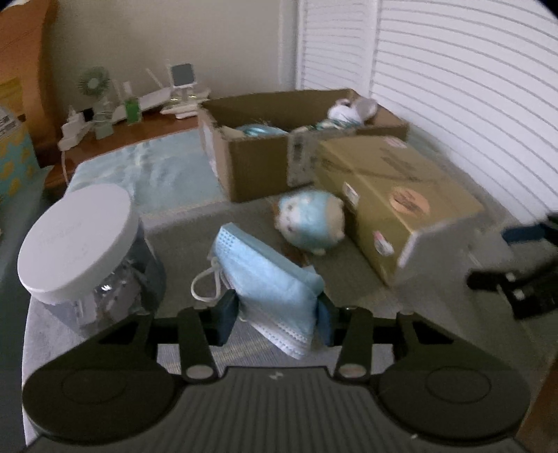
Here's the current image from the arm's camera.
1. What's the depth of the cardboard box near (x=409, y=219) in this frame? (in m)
Approximately 0.143 metres
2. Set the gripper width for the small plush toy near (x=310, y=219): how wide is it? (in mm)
Approximately 51 millimetres
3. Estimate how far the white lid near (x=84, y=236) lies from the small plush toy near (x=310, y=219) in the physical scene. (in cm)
Approximately 14.8 centimetres
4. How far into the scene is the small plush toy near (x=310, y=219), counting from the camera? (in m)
Approximately 0.179 metres
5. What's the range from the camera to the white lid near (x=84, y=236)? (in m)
Approximately 0.121 metres
